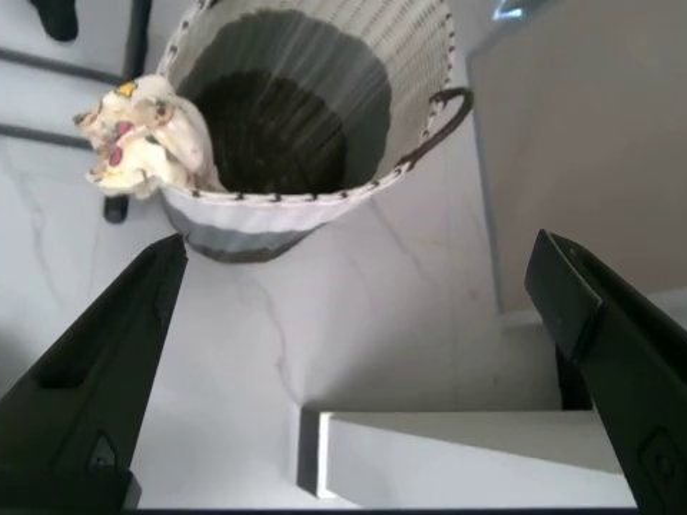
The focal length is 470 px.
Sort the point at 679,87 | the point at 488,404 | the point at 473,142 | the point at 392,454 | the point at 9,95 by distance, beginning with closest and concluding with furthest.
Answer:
the point at 392,454
the point at 9,95
the point at 679,87
the point at 488,404
the point at 473,142

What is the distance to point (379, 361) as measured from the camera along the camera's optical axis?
1029 mm

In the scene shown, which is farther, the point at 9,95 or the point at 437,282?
the point at 437,282

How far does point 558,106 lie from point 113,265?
1.059 m

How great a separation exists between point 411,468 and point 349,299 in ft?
1.441

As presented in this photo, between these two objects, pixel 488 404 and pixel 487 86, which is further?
pixel 487 86

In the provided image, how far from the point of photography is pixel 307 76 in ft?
2.868

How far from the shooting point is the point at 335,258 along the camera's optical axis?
102.8 centimetres

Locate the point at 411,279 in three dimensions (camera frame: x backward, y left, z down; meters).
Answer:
(-1.117, -0.161, 0.054)

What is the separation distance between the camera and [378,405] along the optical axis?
1003mm

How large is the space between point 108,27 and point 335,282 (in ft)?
2.253

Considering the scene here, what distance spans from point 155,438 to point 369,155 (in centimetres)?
61.4

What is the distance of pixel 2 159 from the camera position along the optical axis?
29.77 inches

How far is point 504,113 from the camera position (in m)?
1.270

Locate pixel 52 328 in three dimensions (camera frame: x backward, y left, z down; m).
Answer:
(-0.750, 0.486, 0.119)

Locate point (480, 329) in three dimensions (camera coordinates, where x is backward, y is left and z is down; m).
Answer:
(-1.187, -0.344, 0.183)

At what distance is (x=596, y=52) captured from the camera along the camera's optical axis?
107.8cm

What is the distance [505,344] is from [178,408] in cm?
82.5

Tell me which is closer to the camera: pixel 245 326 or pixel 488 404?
pixel 245 326

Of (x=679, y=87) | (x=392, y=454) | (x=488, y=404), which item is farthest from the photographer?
(x=488, y=404)

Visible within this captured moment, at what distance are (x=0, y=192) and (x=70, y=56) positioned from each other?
29.3cm

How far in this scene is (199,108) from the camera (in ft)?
2.717

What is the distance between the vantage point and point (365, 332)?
1.028 meters
